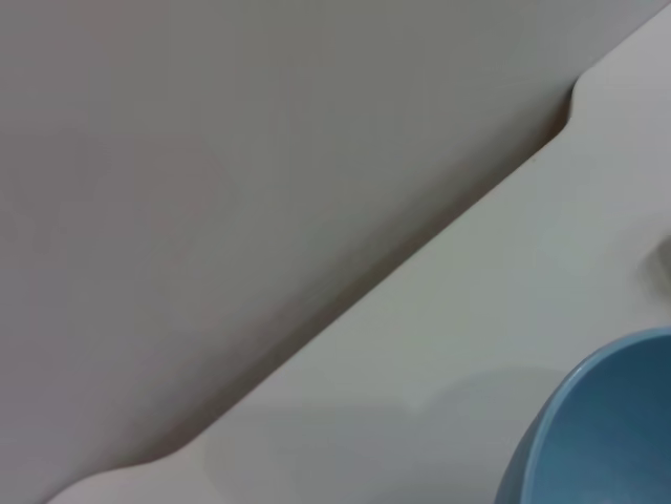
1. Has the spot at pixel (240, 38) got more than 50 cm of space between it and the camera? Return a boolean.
False
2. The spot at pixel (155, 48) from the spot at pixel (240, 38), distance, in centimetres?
It's about 3.4 cm.
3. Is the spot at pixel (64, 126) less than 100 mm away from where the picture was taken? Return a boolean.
False
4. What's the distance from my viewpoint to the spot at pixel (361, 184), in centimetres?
Somewhere near 34.5 cm.
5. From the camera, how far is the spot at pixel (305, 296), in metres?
The depth is 0.375 m.
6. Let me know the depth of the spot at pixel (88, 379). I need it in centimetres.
Roughly 28.8 cm from the viewpoint.
